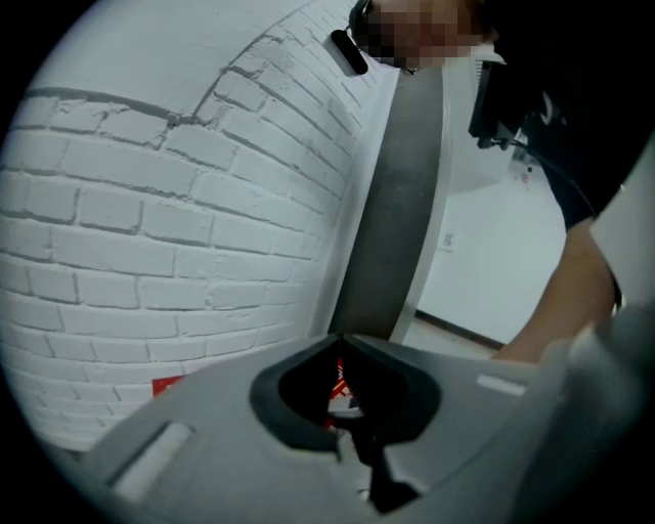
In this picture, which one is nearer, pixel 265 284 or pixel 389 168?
pixel 265 284

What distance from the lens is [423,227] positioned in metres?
0.352

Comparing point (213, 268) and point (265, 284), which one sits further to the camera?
point (265, 284)

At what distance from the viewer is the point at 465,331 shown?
1.897m

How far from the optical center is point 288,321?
411 millimetres

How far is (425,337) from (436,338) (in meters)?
0.194

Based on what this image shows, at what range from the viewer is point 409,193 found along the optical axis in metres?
0.376

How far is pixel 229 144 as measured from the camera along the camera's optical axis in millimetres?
196

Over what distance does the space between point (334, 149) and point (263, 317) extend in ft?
1.522

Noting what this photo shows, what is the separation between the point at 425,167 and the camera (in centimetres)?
34.9

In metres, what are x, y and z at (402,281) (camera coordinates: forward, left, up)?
(0.376, -0.189, -0.057)

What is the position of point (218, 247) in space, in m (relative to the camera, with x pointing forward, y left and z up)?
(0.240, 0.198, 0.023)

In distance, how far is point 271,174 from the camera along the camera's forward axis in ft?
0.882

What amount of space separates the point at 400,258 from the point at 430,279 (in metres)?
2.621

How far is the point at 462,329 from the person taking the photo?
6.362 ft

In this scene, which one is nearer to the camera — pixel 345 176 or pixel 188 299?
pixel 188 299

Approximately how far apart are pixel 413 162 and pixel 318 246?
36.9 centimetres

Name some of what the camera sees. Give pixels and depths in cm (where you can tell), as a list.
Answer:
- brick wall [155,204]
- dark pillar [394,204]: 40.2 cm
